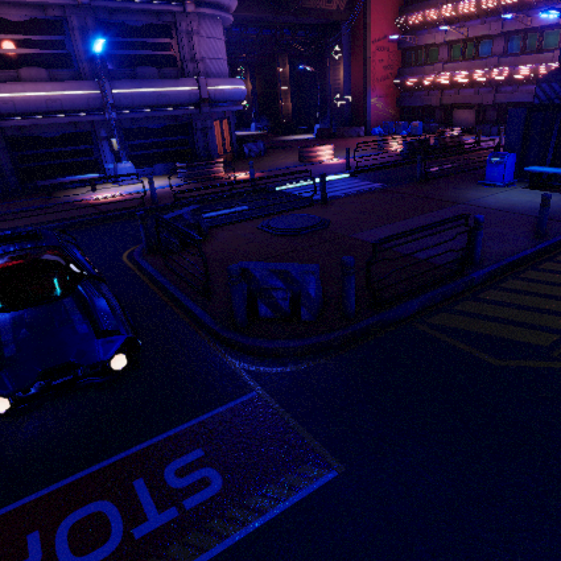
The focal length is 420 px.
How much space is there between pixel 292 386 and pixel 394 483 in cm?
206

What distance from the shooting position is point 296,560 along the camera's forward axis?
11.9 ft

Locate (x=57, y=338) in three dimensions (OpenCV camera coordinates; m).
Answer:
(-2.83, 0.76, 5.67)

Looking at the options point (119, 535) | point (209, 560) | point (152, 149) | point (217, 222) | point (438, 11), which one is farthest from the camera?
point (438, 11)

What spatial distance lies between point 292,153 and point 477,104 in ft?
52.9

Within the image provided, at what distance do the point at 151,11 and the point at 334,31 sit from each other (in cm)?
2130

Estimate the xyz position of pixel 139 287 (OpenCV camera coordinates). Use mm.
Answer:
(-3135, 168, 9843)

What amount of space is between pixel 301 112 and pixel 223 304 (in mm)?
42276

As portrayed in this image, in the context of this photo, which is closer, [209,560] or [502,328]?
[209,560]

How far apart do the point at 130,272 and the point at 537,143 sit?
15.1 metres

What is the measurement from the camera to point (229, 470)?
15.3ft

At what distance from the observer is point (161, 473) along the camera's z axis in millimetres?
4732

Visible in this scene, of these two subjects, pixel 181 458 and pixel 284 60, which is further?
pixel 284 60

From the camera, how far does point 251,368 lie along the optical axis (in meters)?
6.42

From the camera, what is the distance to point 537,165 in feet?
50.8

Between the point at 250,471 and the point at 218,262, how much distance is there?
641cm

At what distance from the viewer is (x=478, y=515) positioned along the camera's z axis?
3.78 metres

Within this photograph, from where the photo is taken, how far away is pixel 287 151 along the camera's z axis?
103 ft

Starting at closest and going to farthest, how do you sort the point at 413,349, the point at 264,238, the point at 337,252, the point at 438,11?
the point at 413,349
the point at 337,252
the point at 264,238
the point at 438,11

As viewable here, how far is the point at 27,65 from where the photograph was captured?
20.3m

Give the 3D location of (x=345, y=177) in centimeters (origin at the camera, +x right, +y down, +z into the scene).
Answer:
(324, -501, 2066)

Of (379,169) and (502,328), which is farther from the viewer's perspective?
(379,169)

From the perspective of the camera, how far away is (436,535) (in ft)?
12.0
